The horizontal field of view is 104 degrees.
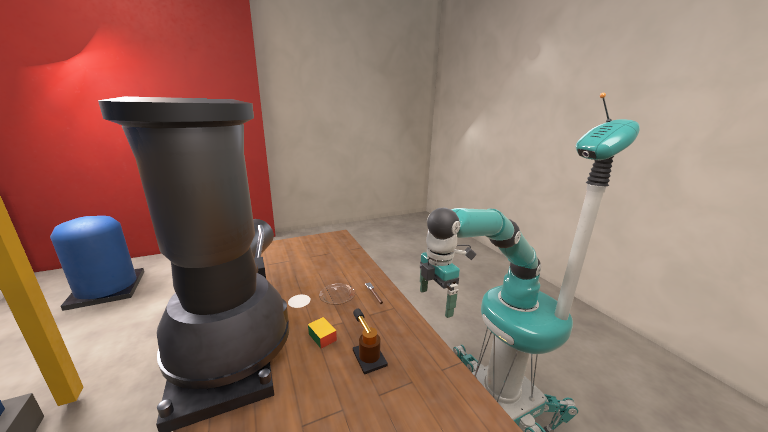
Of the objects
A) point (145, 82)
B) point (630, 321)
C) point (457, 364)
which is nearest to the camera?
point (457, 364)

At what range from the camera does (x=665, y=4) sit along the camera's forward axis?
2.012 m

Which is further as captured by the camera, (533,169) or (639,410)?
(533,169)

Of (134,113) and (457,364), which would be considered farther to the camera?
(457,364)

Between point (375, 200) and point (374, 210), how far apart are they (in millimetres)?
159

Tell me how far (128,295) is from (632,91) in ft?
14.485

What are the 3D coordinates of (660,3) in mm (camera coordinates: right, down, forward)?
(1852, -1423, 2034)

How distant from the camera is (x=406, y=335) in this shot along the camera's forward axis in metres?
1.214

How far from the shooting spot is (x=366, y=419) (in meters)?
0.889

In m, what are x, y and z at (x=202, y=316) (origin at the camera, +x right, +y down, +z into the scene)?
(-0.542, 0.300, 0.907)

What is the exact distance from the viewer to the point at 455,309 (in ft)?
8.666

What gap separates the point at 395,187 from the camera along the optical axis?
465.5cm

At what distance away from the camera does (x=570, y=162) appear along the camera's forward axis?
273.0 centimetres

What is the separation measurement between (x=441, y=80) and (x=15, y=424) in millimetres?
4788

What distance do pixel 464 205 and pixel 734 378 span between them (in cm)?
274.7

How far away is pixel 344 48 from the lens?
370.9 centimetres

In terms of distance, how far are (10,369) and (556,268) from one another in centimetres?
427.1

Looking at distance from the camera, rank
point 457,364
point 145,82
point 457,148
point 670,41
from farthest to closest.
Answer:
point 457,148 → point 145,82 → point 670,41 → point 457,364

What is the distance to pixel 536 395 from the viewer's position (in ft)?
5.113

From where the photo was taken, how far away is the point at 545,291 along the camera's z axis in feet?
9.610

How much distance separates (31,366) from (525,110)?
4.412m

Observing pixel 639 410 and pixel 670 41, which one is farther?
pixel 670 41

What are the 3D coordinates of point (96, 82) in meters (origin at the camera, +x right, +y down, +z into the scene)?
(-2.637, -1.224, 2.785)
